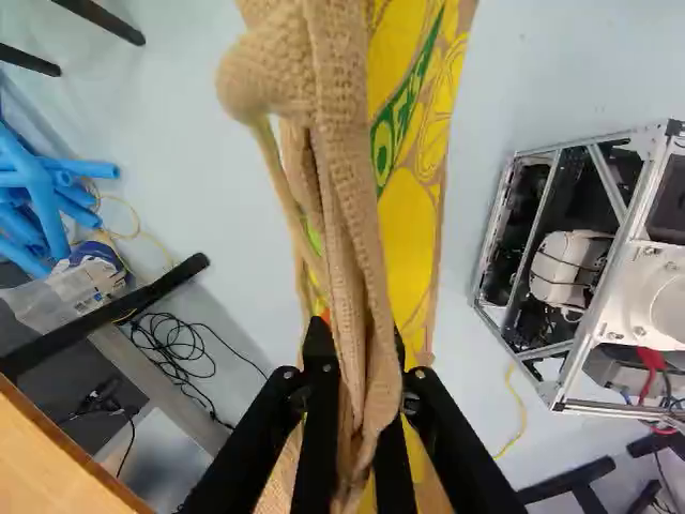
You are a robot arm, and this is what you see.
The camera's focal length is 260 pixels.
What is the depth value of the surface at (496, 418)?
It's roughly 48.0 in from the lens.
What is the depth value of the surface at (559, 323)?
It's roughly 25.9 in from the lens.
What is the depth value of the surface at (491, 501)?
It's roughly 3.0 in from the lens.
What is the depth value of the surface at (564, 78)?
It's roughly 31.9 in from the lens.
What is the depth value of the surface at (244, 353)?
It's roughly 47.8 in from the lens.
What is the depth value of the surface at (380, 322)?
It's roughly 4.0 in from the lens.
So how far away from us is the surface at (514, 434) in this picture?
Approximately 48.9 in.
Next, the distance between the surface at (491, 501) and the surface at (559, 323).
30.2 in or so.
